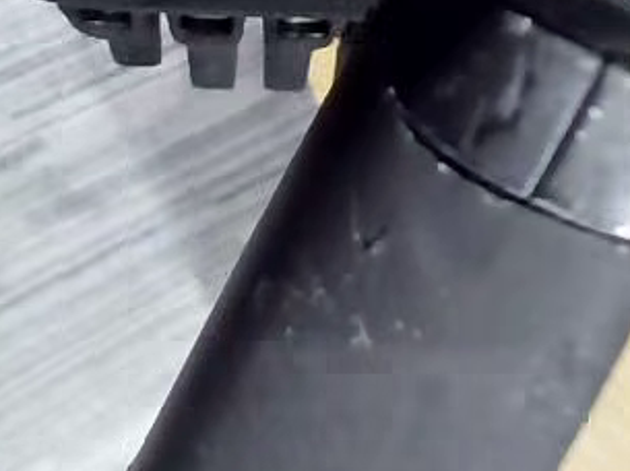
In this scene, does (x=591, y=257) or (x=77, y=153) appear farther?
(x=77, y=153)

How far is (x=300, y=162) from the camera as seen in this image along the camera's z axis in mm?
63

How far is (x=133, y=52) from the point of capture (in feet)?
0.37

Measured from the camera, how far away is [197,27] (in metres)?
0.10

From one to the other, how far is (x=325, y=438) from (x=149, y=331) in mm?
714

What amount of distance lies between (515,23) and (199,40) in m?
0.06

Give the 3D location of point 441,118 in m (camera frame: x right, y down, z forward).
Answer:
(0.011, -0.011, 0.055)

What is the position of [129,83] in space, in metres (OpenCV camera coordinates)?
(-0.191, -0.156, 0.612)

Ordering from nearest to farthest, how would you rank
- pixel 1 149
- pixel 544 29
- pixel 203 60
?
pixel 544 29, pixel 203 60, pixel 1 149

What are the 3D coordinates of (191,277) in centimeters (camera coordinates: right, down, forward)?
(-14.8, 5.0, 73.5)

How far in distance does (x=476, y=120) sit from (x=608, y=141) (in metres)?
0.01

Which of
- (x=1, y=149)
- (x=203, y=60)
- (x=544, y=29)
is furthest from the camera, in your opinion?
(x=1, y=149)

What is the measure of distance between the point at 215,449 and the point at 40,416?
757 mm

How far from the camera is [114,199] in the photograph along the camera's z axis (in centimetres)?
65.6

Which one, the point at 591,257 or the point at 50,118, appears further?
the point at 50,118

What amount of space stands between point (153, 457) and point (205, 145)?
24.61 inches

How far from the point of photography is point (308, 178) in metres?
0.06

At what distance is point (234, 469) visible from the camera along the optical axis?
0.06 meters

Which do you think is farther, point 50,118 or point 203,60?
point 50,118

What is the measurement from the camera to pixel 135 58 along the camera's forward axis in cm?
11.9

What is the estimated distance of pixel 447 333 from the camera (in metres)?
0.06

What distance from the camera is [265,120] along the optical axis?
0.69 meters

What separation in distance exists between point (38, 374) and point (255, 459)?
2.379 ft
